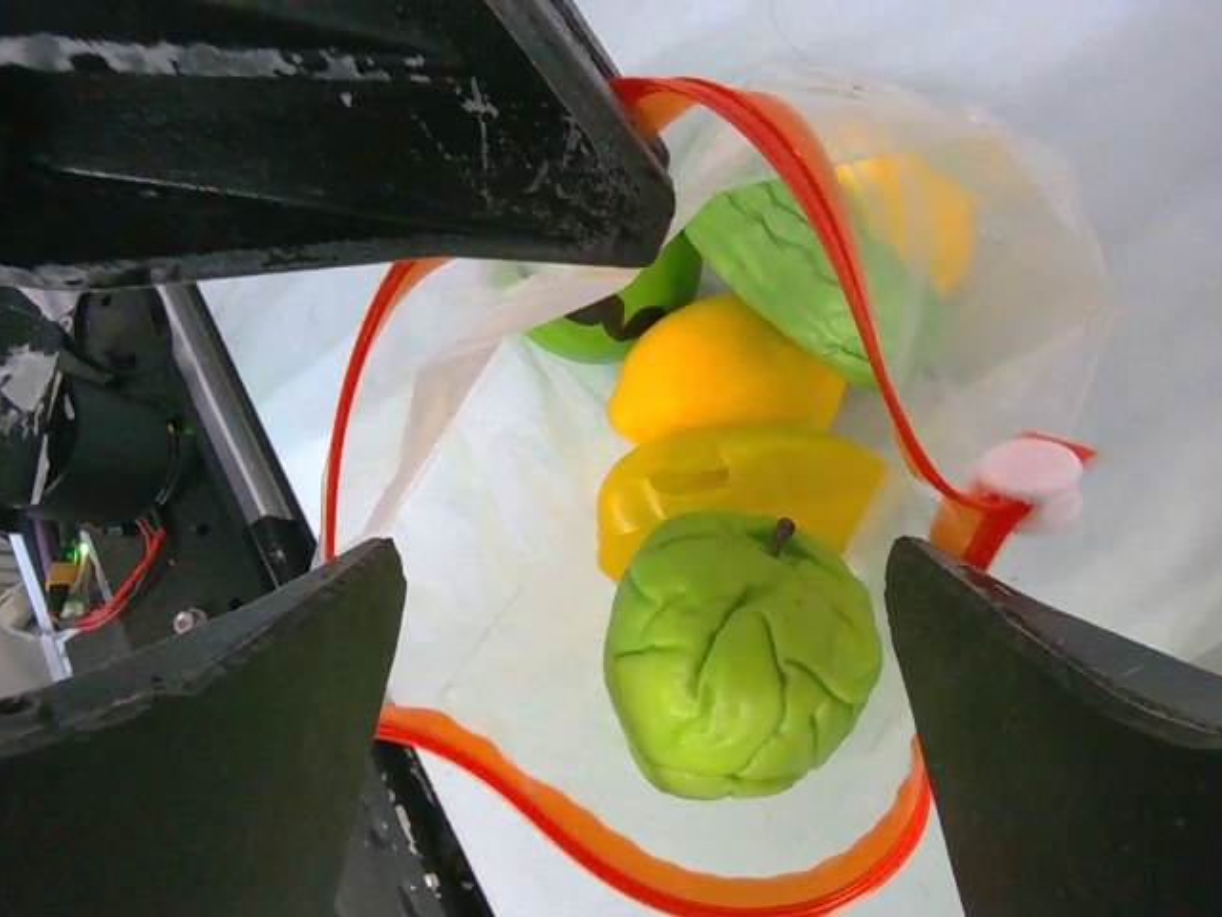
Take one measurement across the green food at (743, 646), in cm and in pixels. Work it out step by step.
Actual size: about 6.6 cm
Edge pixels: (743, 516), (743, 795)
Size in the image = 795 - 516 = 279 px
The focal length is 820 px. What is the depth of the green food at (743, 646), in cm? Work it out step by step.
Depth = focal length * actual size / size in the image = 820 * 6.6 / 279 = 19.4 cm
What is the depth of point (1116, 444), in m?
0.300
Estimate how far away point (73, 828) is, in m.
0.064
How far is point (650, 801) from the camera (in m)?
0.312
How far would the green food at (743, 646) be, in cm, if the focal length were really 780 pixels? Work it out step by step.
Depth = focal length * actual size / size in the image = 780 * 6.6 / 279 = 18.5 cm
